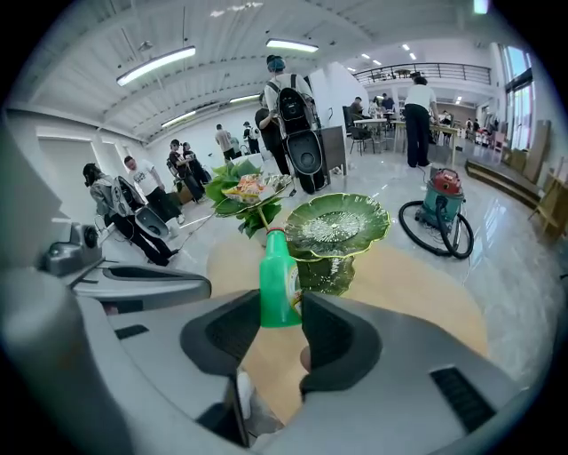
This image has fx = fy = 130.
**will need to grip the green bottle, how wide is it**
0.033 meters

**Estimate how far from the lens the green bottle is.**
0.102 meters

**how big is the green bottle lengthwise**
0.087 meters

